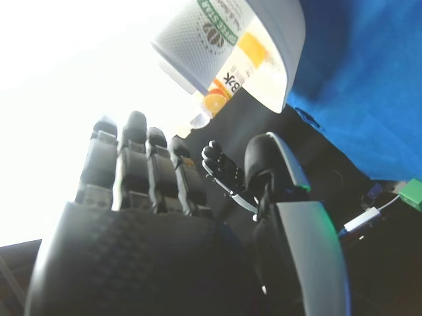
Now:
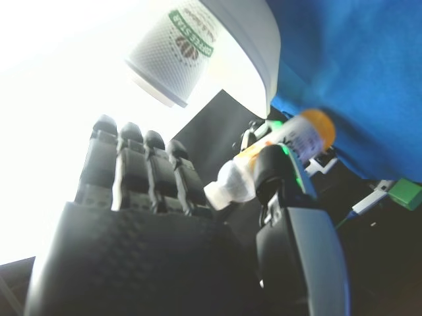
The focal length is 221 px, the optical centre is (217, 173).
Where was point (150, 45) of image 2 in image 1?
[177, 29]
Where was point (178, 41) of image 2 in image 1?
[205, 28]
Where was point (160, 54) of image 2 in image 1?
[187, 40]
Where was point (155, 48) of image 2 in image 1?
[183, 33]
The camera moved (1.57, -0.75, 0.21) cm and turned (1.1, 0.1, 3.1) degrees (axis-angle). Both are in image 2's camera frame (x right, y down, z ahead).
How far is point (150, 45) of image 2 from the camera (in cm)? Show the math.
Same point in image 1: (177, 29)
Lens distortion: small
With the camera's turn undone = (177, 29) rotated by (-1.1, -0.1, -3.1) degrees = (170, 37)
Parallax in x = 170 - 150 = 20 px
Pixels from centre = 170 - 217 = -47 px
Depth = (focal length × move right - pixels from centre × move ahead) / parallax = (221 × 1.57 - (-47) × 0.21) / 20 = (346.97 - (-9.87)) / 20 = 356.84 / 20 = 17.8 cm
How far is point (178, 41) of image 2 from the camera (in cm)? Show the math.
Same point in image 1: (205, 28)
Lens distortion: small
With the camera's turn undone = (205, 28) rotated by (-1.1, -0.1, -3.1) degrees = (197, 35)
Parallax in x = 197 - 178 = 19 px
Pixels from centre = 197 - 217 = -20 px
Depth = (focal length × move right - pixels from centre × move ahead) / parallax = (221 × 1.57 - (-20) × 0.21) / 19 = (346.97 - (-4.2)) / 19 = 351.17 / 19 = 18.5 cm
